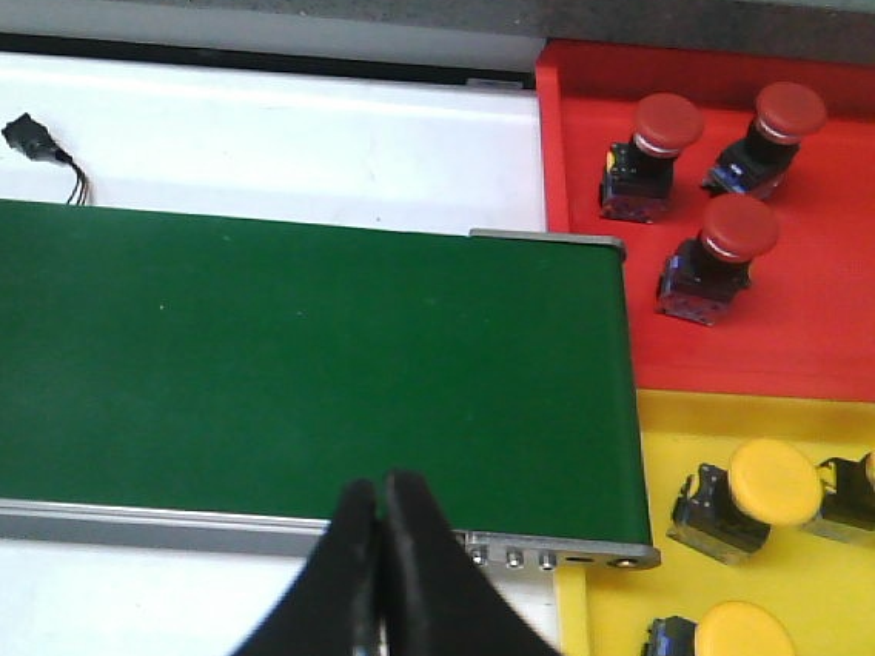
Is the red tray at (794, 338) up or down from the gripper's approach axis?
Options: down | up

down

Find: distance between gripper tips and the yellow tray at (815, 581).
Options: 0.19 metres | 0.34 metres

0.34 metres

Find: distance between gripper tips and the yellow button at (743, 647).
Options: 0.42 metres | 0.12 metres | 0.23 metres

0.23 metres

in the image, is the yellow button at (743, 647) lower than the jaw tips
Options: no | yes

yes

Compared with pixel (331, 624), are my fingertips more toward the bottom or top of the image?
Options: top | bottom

top

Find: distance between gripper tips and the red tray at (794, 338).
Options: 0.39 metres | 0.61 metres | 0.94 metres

0.39 metres

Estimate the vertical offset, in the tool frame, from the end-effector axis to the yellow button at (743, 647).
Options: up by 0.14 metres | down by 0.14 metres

down by 0.14 metres

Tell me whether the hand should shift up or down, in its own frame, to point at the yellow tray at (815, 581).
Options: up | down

down

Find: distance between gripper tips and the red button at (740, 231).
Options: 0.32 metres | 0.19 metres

0.32 metres

